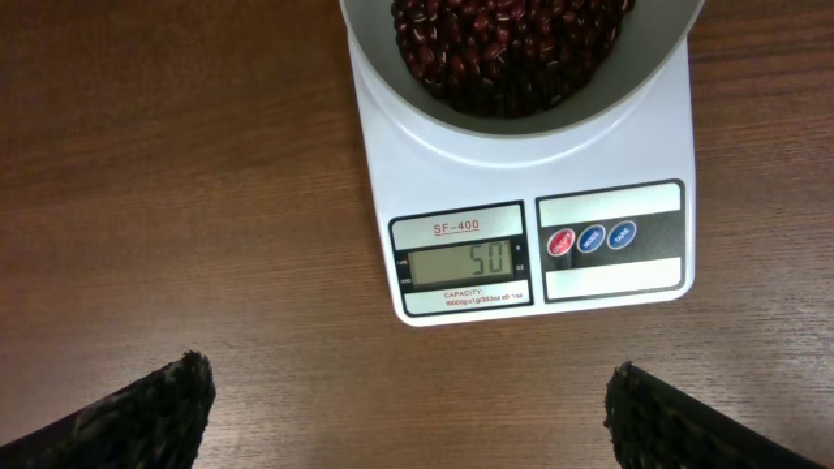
Determine the 3D coordinates of the display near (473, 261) in the camera frame, defined as x right, y up, z forward, and express them in millimeters.
29, -13, 218
